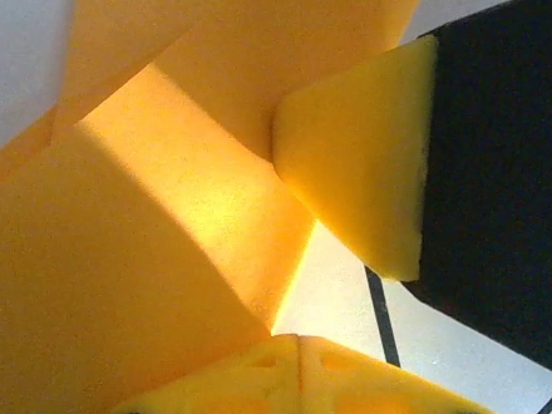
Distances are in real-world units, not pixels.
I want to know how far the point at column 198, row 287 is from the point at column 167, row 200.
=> ~1.6 centimetres
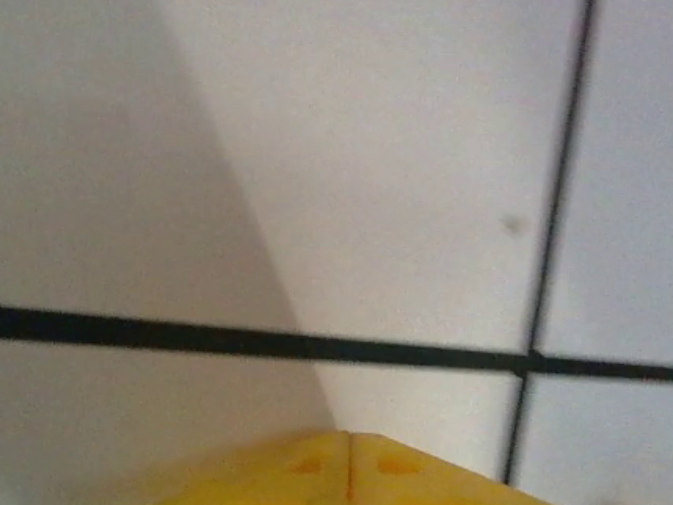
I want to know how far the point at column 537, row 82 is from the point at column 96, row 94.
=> ~7.1 centimetres
